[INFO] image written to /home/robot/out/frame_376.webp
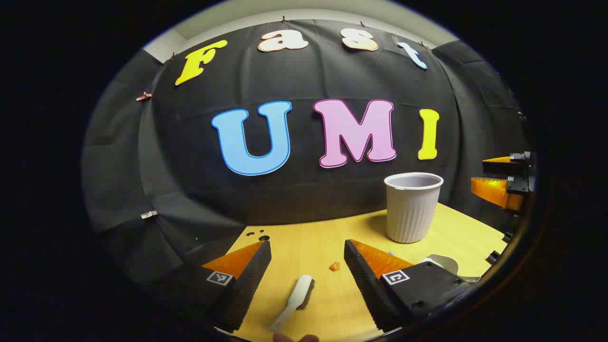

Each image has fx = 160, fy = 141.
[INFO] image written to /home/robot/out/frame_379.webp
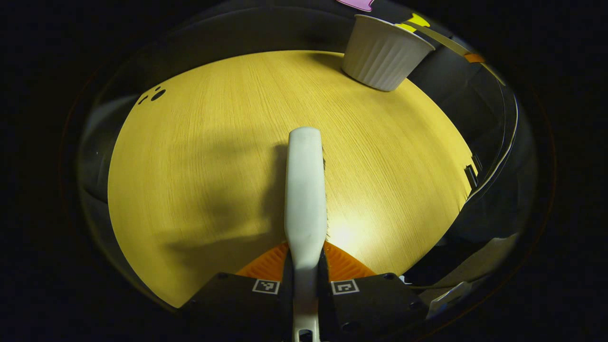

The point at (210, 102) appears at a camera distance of 22.0cm.
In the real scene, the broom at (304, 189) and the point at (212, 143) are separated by 16.4cm, point to point.
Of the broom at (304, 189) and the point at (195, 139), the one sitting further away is the point at (195, 139).
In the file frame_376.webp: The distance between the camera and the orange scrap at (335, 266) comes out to 39.0cm.
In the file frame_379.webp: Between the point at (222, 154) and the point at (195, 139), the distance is 6.4cm.
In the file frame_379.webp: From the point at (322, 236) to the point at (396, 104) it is 37.5cm.
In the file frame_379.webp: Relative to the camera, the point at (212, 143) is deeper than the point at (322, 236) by 7.7cm.
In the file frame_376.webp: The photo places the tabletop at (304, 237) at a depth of 60.6cm.
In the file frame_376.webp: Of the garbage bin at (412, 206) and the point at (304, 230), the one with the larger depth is the point at (304, 230).
